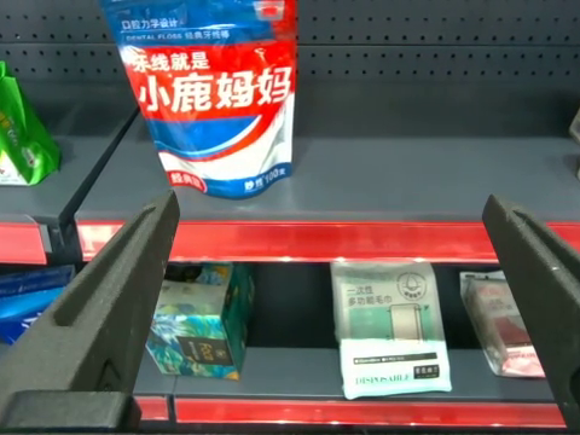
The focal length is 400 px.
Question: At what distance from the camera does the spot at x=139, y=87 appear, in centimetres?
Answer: 33.4 centimetres

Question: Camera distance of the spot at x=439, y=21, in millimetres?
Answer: 512 millimetres

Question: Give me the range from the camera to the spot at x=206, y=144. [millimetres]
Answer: 348 millimetres

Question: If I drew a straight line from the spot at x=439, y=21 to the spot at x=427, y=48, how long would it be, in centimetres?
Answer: 3.6 centimetres

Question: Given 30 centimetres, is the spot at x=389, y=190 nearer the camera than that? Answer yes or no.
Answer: no

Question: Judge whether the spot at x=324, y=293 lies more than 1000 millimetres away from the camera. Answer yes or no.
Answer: no

